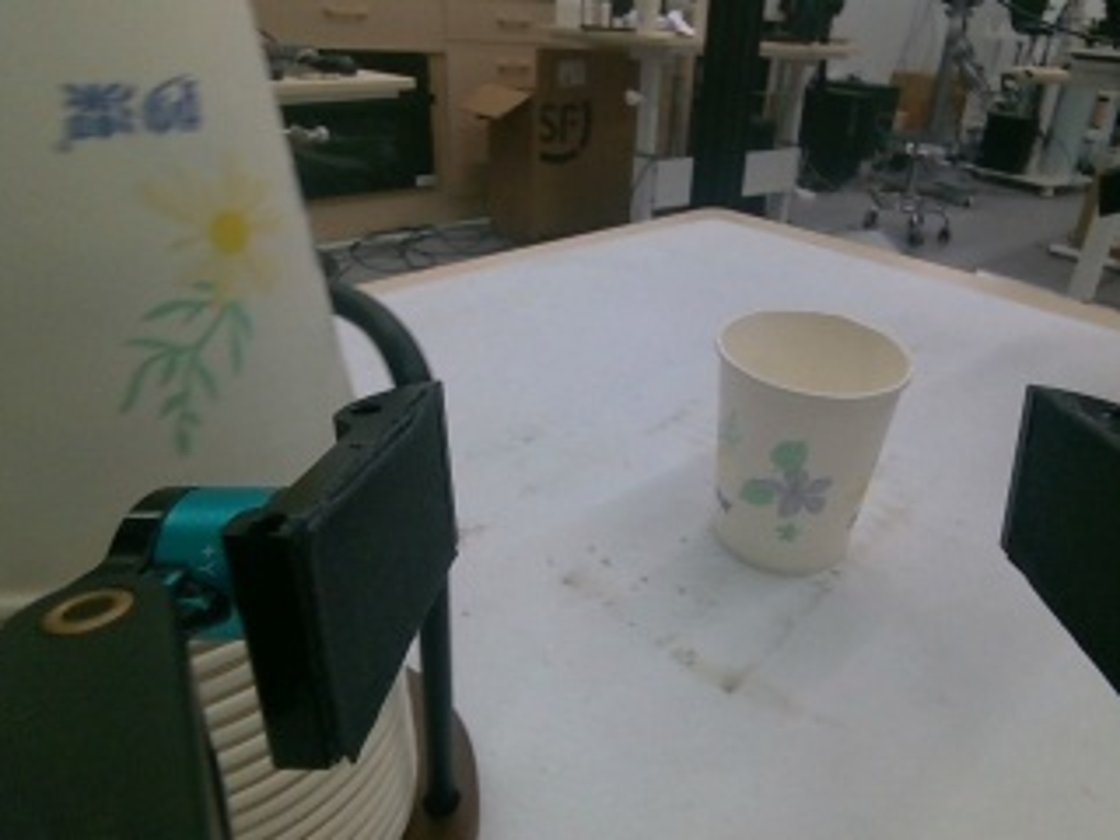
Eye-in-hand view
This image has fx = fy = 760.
Prompt: Before the grasp: does the cup at x=778, y=425 fit within a 2 centimetres grip aperture?
Response: no

Prompt: Estimate the actual length of the cup at x=778, y=425.
Response: 9.9 centimetres

